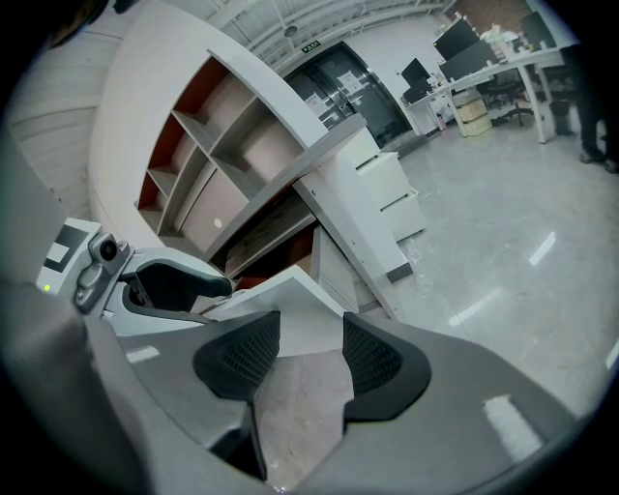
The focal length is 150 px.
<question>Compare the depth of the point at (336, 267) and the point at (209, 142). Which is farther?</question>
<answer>the point at (209, 142)</answer>
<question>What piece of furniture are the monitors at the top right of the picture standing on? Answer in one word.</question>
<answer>Desk</answer>
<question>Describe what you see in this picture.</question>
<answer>A tilted wide-angle view from behind a grey gripper with black ridged fingertips shows a shelving unit with an open drawer, with a glossy grey floor, desks with monitors and a dark glass door in the background.</answer>
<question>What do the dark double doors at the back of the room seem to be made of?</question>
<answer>They seem to be made of glass in dark frames.</answer>
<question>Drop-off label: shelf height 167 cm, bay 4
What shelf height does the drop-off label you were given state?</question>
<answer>167 cm</answer>
